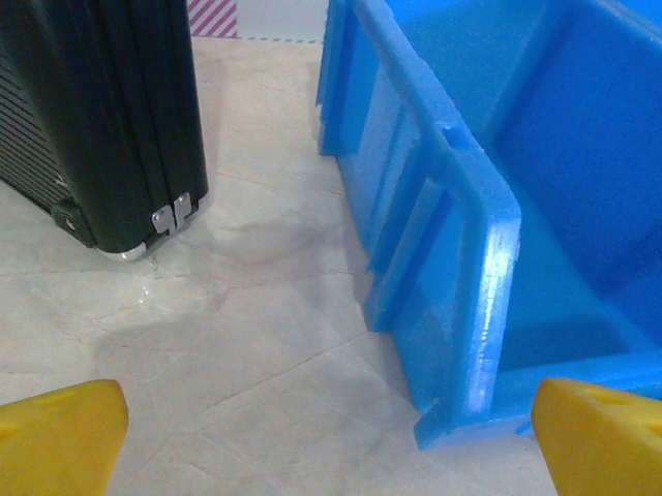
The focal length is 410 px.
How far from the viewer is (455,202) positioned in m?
0.114

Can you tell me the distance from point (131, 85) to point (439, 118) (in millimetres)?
106

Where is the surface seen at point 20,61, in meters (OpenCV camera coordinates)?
(-0.088, -0.054, 0.116)

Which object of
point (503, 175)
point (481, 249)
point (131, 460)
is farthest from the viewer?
point (503, 175)

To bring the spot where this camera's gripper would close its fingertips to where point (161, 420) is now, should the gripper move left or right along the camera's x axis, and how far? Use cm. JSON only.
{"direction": "left", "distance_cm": 6.7}

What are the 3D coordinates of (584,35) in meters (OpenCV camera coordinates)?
(0.145, -0.119, 0.224)

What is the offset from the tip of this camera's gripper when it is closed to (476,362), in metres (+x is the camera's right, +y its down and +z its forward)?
(0.043, -0.003, 0.024)

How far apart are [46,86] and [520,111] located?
276mm

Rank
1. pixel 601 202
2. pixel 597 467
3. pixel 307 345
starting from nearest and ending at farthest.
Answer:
1. pixel 597 467
2. pixel 307 345
3. pixel 601 202

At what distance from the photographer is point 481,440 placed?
0.574 feet

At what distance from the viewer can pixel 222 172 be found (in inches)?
10.25

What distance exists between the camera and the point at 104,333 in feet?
0.598

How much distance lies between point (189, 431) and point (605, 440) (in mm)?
143

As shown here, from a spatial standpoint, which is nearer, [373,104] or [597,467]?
[597,467]

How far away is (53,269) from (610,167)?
295 millimetres

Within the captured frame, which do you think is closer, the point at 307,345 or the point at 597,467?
the point at 597,467

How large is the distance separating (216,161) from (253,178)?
0.094ft

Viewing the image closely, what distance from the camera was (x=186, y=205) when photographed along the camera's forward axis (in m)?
0.203

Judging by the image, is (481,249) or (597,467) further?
(481,249)

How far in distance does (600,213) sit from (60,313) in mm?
283

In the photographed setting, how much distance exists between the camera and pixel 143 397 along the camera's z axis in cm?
16.7

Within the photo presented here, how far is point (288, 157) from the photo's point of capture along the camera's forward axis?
27.8cm

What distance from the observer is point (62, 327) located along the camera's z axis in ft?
0.595

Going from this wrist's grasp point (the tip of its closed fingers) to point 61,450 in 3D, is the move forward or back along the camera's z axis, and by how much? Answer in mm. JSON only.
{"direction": "back", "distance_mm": 20}

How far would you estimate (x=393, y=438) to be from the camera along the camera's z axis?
17.1 cm

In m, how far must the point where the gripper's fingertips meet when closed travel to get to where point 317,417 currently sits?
0.087

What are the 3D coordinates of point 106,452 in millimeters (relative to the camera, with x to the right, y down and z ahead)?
(-47, 43, 86)
